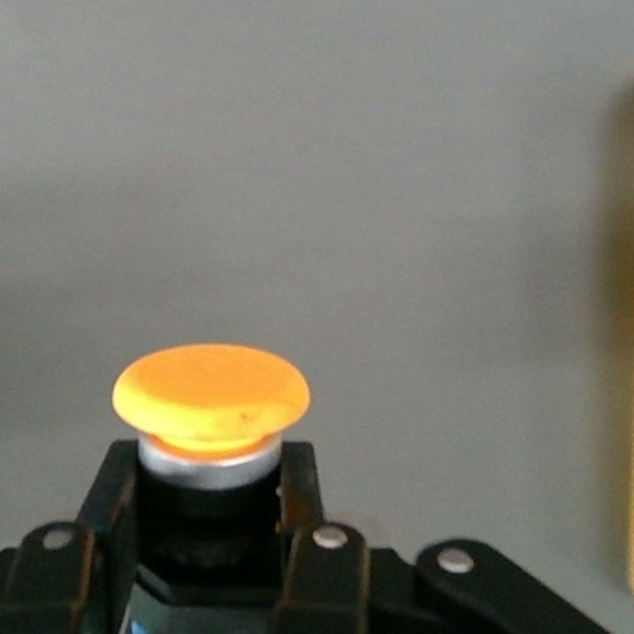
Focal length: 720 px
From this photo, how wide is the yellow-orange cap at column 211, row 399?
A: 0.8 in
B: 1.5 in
B
